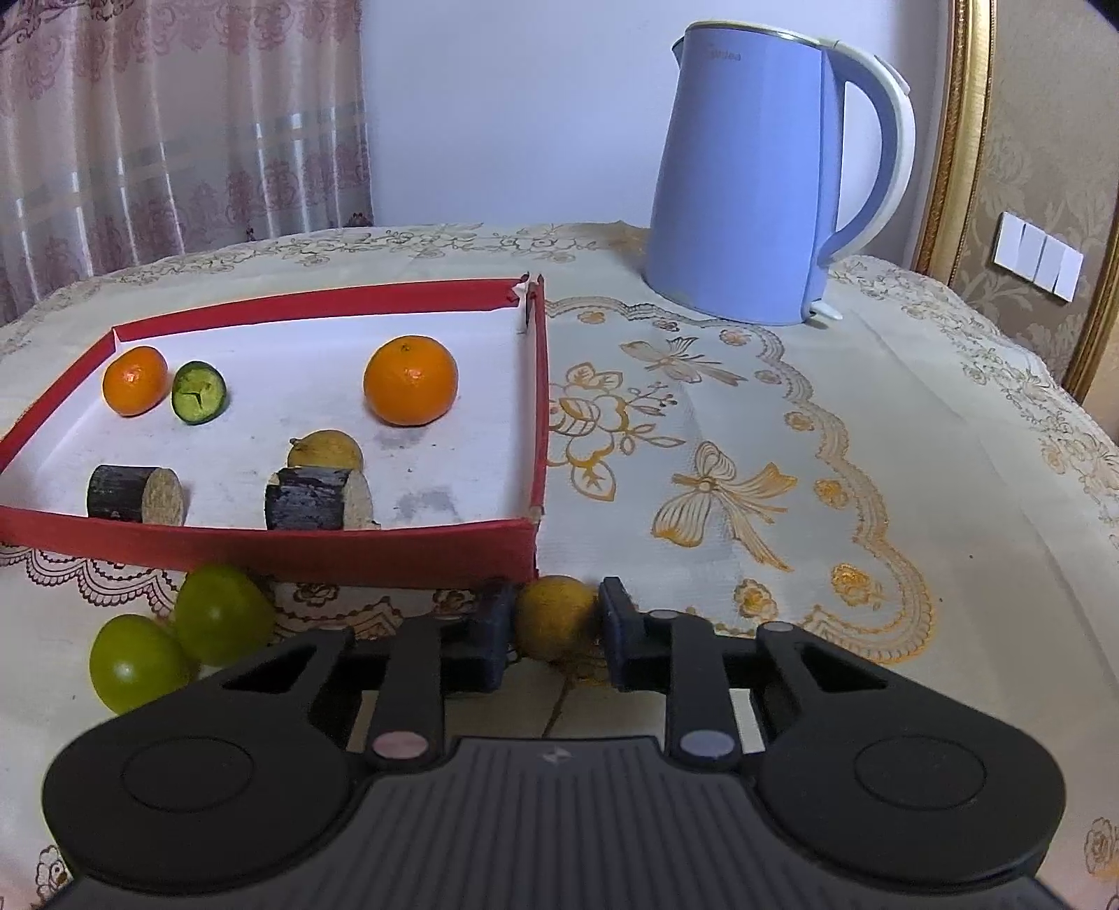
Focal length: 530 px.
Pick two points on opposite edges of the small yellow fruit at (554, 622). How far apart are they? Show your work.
Physical size: about 2.3 cm
Opposite edges: (551, 662), (559, 576)
Size in the image = sqrt((559 - 551)^2 + (662 - 576)^2) = 86 px
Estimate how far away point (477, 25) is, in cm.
80.5
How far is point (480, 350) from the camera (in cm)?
29.3
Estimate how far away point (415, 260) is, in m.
0.434
